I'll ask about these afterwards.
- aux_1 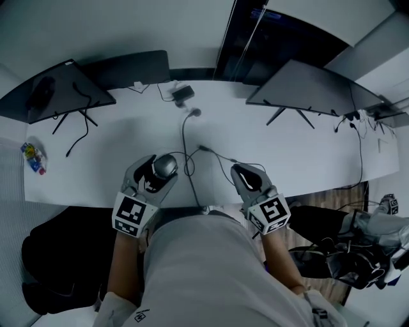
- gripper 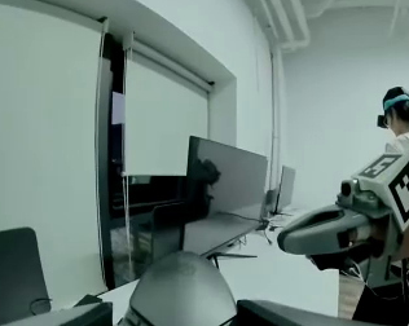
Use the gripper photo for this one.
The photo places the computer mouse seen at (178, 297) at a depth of 0.086 m.
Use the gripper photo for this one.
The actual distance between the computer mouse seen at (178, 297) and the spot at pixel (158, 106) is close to 1.027 m.
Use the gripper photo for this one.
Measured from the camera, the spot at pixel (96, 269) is 0.616 m away.
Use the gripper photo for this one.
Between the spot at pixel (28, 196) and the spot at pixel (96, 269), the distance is 0.392 m.
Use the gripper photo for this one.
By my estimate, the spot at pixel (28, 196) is 0.446 m from the camera.
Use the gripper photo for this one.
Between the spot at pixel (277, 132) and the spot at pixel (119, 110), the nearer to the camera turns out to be the spot at pixel (119, 110).
